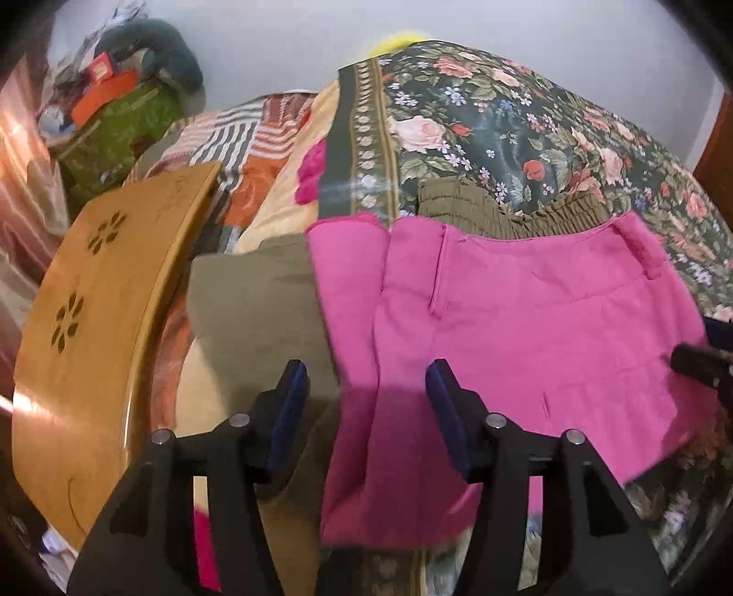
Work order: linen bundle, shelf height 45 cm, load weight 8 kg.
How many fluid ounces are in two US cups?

16 fluid ounces

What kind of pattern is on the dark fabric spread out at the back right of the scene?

The dark fabric has a floral pattern with roses and small blossoms.

For the striped quilt @ <238, 133> and the surface at <506, 338>, which is farther from the camera? Return JSON.

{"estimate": "striped quilt @ <238, 133>"}

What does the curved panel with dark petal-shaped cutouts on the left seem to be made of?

It seems to be made of varnished wood.

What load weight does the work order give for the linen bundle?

8 kg

Please report the distance between the lens and the floral bedspread @ <527, 133>. [cm] Return JSON.

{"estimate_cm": 23.2}

Can you tell me whether the surface at <367, 261> or the surface at <431, 484> is closer to the camera? Return JSON.

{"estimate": "surface at <431, 484>"}

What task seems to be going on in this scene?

Clothes or pieces of fabric seem to be being handled, perhaps for folding or sorting.

Does the surface at <420, 197> appear closer to the camera than the surface at <172, 142> in this picture? Return JSON.

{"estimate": true}

